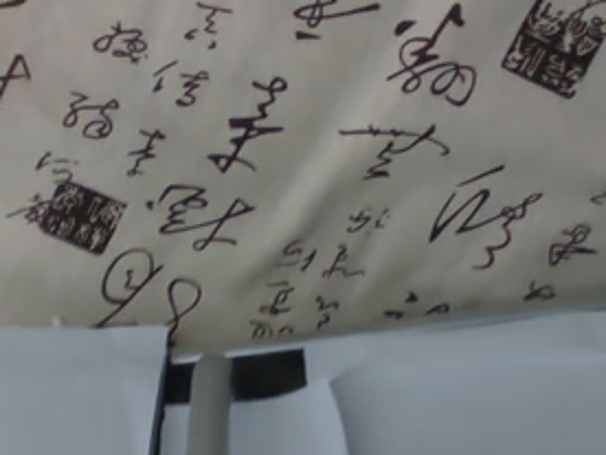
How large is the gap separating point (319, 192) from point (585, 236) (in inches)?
4.51

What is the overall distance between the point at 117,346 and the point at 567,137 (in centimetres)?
20.0

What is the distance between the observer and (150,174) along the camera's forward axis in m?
0.41

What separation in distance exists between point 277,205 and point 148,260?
0.06m

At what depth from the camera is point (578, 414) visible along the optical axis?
0.35m

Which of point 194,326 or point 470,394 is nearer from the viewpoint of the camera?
point 470,394

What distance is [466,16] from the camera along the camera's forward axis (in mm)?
384

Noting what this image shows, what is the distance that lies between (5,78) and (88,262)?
8.8 centimetres

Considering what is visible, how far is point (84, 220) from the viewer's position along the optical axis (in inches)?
16.49

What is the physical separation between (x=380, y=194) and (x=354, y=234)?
0.86 inches

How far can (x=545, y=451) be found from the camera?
0.34 m

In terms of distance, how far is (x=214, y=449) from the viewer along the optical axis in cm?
33.2

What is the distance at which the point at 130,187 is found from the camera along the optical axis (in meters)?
0.41

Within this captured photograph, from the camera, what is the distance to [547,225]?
43.0cm

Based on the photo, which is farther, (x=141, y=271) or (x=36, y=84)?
(x=141, y=271)

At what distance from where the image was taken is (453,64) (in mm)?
391

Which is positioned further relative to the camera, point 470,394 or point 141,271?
point 141,271

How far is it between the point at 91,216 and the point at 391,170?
0.13m

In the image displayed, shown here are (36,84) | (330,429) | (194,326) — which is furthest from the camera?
(194,326)

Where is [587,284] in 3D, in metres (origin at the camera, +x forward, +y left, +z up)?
(0.444, -0.123, -0.025)

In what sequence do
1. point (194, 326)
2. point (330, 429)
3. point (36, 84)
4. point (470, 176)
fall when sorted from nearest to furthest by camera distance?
point (330, 429), point (36, 84), point (470, 176), point (194, 326)

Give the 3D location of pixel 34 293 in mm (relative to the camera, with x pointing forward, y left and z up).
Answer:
(434, 120, -29)

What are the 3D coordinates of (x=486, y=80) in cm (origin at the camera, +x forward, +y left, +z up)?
(39.4, -7.0, 5.7)
